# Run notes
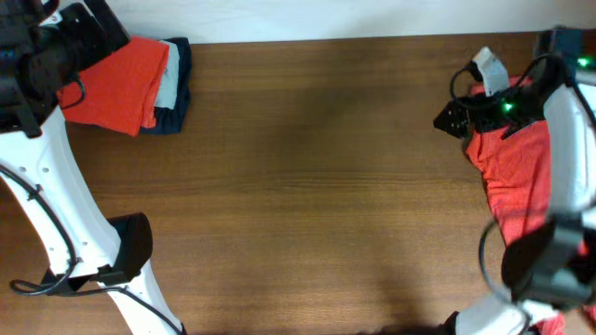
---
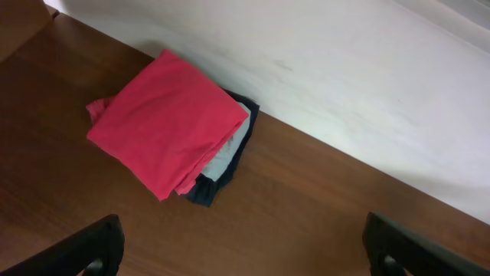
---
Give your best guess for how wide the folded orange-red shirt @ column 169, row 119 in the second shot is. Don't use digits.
Twenty centimetres.
